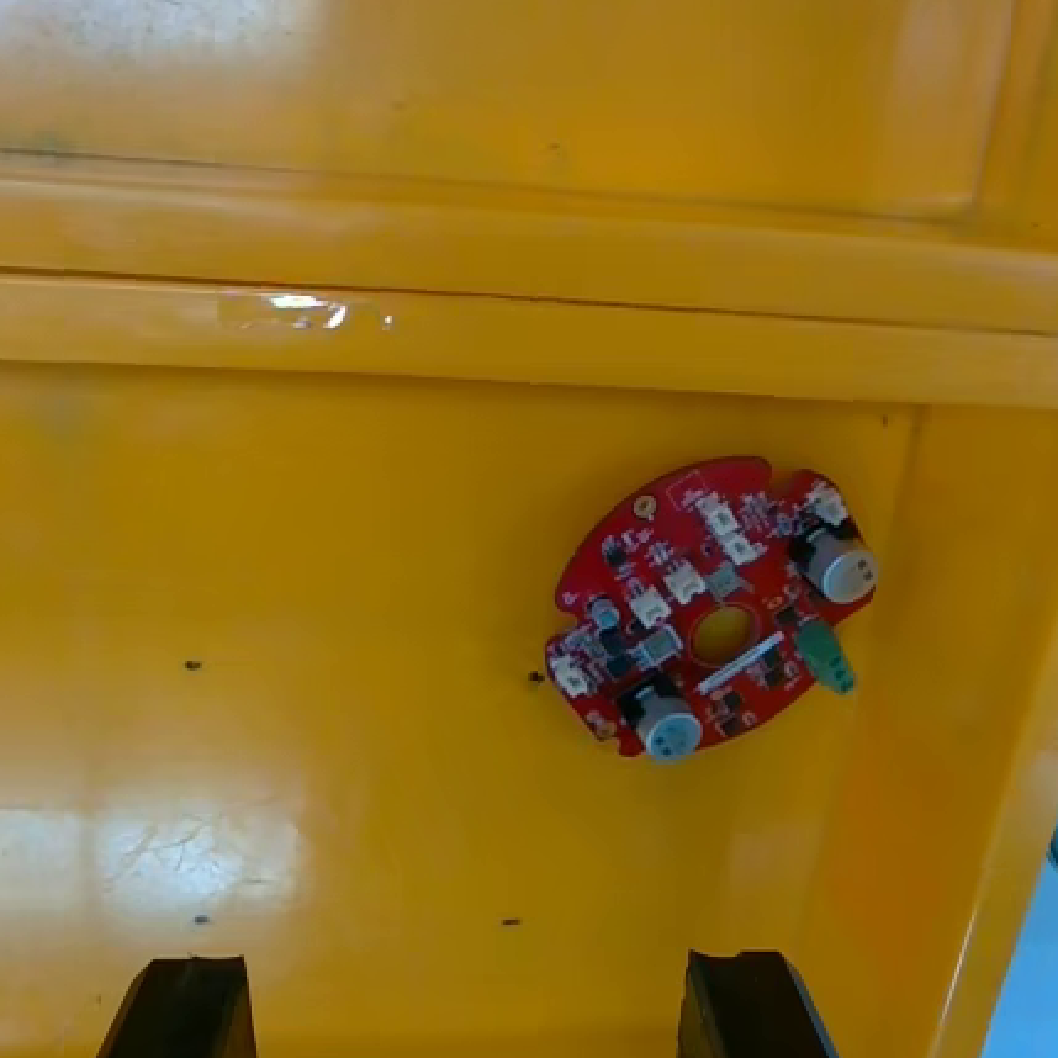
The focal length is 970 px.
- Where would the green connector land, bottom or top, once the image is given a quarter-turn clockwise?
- Bottom.
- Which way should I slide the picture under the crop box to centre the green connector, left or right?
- Left.
